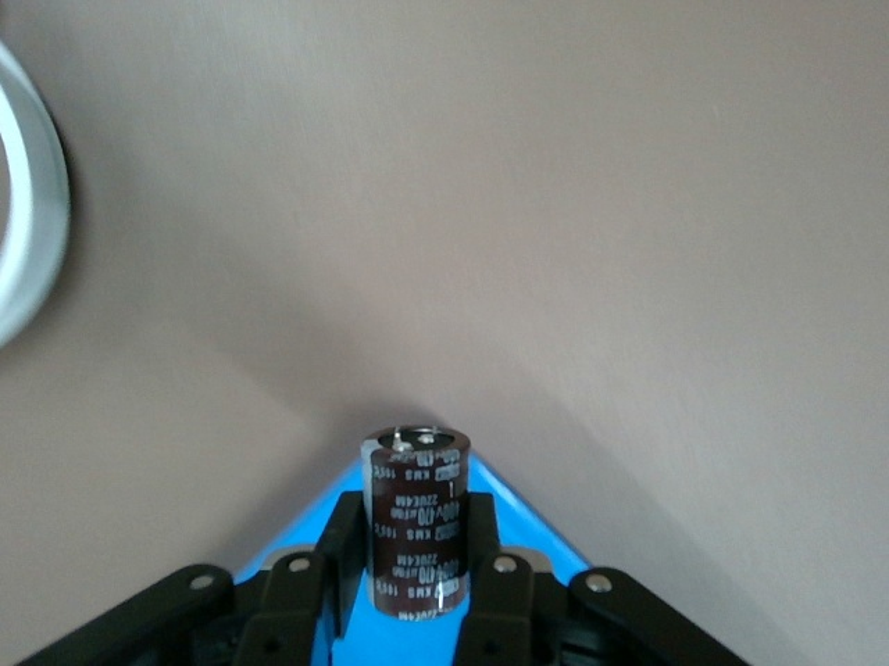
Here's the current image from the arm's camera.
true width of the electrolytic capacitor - 2.7 centimetres
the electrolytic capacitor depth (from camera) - 13.9 centimetres
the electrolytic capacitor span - 5.2 centimetres
